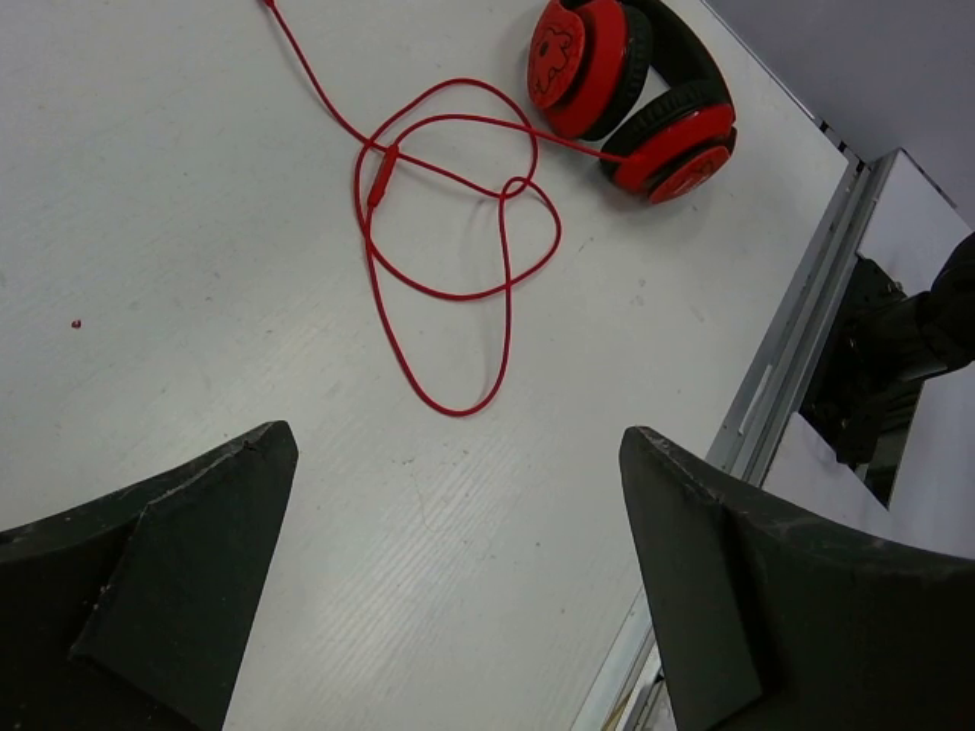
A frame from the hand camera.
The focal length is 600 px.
In the image, the sideways direction away from the earcup near (631, 82) for the gripper is left.
Relative to the gripper, the headphones near (594, 52) is on the right.
